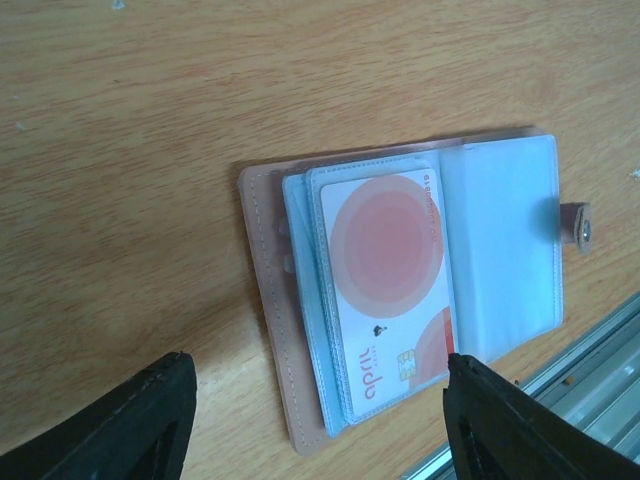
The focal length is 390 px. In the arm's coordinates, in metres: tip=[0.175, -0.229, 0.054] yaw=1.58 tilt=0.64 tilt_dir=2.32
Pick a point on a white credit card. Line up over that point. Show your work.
White credit card: at (383, 225)
Going straight down, the gripper lands at: (256, 328)
Error right in the image ≈ 0.044 m
Error up in the image ≈ 0.037 m
Image right, in the arm's axes = (cos(yaw), sin(yaw)) = (cos(1.58), sin(1.58)) = (-0.009, 1.000)
Image up, in the arm's axes = (-sin(yaw), cos(yaw)) = (-1.000, -0.009)
Move = error right × image right + error up × image up = 0.044 × (-0.009, 1.000) + 0.037 × (-1.000, -0.009) = (-0.037, 0.044) m
New position = tip + move = (0.175, -0.229) + (-0.037, 0.044) = (0.138, -0.185) m
Distance to move = √((-0.037)² + 0.044²) = 0.057 m
Lined up to begin with (within 0.02 m)? 0.057 ≥ 0.02, so no
